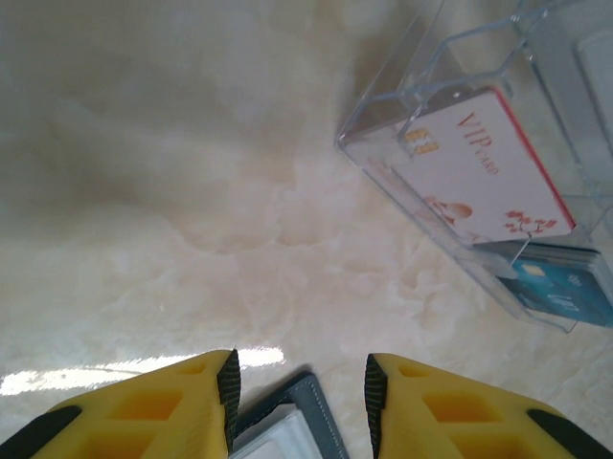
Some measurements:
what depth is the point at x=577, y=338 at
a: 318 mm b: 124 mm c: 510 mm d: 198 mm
a
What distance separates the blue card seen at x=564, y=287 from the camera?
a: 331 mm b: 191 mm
b
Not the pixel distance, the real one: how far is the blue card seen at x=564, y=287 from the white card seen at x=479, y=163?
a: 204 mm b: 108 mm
b
